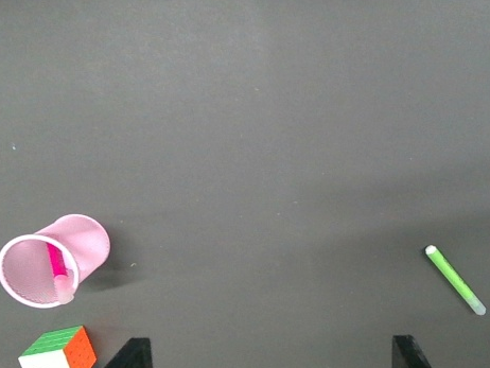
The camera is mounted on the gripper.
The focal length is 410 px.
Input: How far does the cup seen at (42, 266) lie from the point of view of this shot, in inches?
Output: 20.2
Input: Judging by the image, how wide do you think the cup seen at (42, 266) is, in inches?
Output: 3.4
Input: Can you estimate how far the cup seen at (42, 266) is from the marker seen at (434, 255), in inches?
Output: 20.0
